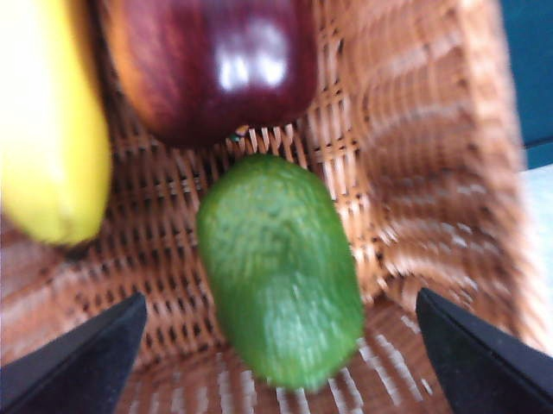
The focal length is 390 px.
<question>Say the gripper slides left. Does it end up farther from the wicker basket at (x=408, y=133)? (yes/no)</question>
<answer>yes</answer>
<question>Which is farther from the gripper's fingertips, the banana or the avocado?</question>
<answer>the banana</answer>
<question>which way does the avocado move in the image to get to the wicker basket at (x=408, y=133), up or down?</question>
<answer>up</answer>
